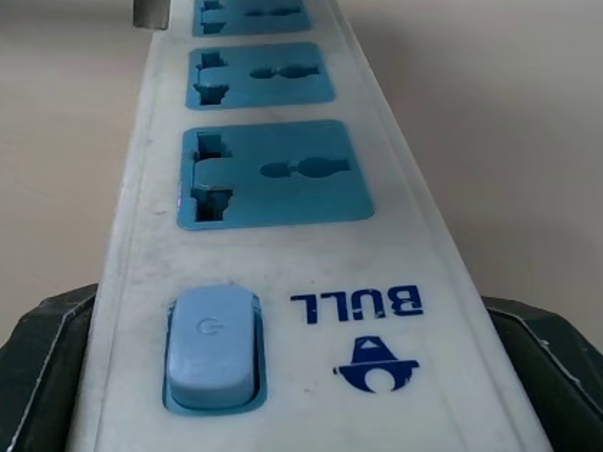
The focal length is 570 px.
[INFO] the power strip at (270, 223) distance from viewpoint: 9.0 cm
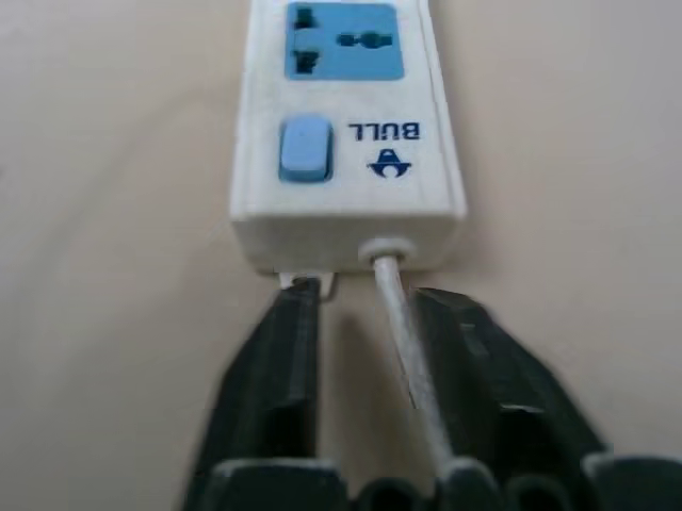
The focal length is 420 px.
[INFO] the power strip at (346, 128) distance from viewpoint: 11.0 cm
